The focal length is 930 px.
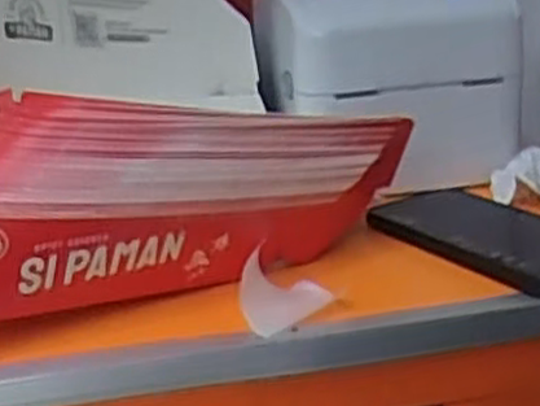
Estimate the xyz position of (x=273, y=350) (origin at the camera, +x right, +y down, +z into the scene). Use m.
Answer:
(0.002, 0.076, 0.479)

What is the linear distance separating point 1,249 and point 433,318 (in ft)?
0.746

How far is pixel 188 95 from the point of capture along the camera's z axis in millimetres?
722

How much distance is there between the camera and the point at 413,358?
501 millimetres

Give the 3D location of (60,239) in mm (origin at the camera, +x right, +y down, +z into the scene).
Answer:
(-106, 18, 463)

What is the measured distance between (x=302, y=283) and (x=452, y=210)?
15.7cm

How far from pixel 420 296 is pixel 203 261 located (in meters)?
0.127

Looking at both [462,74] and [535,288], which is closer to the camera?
[535,288]

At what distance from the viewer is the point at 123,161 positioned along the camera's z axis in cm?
48.2

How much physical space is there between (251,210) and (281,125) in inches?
2.10

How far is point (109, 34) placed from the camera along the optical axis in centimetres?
65.0

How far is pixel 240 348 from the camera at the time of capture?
0.476m

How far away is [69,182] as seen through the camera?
464 mm

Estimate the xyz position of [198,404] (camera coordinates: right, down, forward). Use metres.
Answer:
(-0.037, 0.103, 0.477)

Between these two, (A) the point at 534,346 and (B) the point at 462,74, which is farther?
(B) the point at 462,74

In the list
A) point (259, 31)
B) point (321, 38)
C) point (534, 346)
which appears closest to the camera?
point (534, 346)

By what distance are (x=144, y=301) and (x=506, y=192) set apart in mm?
289

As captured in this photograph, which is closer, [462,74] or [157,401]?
[157,401]

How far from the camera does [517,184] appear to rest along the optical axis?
0.665 m

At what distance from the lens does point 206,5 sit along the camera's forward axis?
71.7 centimetres

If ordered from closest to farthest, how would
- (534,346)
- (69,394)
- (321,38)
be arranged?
(69,394)
(534,346)
(321,38)

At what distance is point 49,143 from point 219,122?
3.83 inches

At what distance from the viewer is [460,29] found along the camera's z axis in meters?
0.696
